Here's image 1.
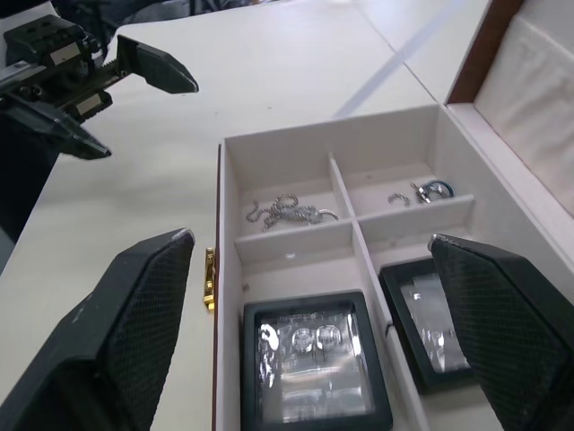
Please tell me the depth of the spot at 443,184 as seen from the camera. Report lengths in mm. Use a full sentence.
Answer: The image puts the spot at 443,184 at a depth of 248 mm.
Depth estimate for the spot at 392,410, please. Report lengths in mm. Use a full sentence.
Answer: Along the camera's viewing axis, the spot at 392,410 is 166 mm out.
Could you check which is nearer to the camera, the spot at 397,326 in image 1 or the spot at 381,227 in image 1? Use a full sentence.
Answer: Out of the spot at 397,326 in image 1 and the spot at 381,227 in image 1, closest to the camera is the spot at 397,326 in image 1.
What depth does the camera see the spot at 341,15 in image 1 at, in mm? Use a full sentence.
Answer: The spot at 341,15 in image 1 appears at a camera distance of 515 mm.
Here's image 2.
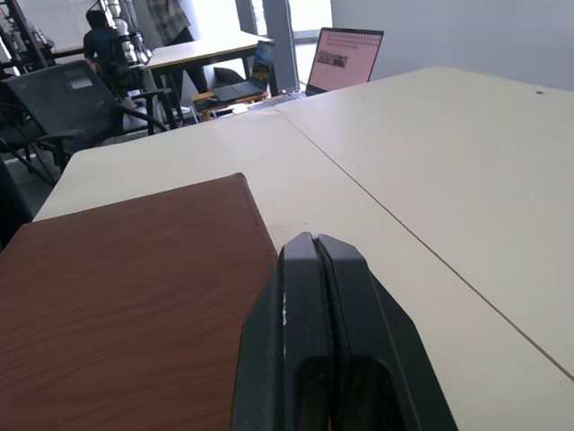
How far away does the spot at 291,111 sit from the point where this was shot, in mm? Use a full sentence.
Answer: In camera coordinates, the spot at 291,111 has a depth of 672 mm.
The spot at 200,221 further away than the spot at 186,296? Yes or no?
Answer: yes
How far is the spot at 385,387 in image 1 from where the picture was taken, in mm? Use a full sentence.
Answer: Measured from the camera, the spot at 385,387 in image 1 is 166 mm away.
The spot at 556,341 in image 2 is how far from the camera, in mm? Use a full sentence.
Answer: The spot at 556,341 in image 2 is at a depth of 199 mm.
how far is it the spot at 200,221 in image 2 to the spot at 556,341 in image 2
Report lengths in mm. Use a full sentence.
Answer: The spot at 200,221 in image 2 and the spot at 556,341 in image 2 sit about 229 mm from each other.
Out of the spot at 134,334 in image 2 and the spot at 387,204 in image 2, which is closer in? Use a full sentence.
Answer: The spot at 134,334 in image 2 and the spot at 387,204 in image 2 differ in depth, and the closer of them is the spot at 134,334 in image 2.
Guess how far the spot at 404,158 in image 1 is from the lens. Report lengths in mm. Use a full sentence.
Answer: Along the camera's viewing axis, the spot at 404,158 in image 1 is 270 mm out.
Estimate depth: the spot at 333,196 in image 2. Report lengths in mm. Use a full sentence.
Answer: In camera coordinates, the spot at 333,196 in image 2 has a depth of 377 mm.
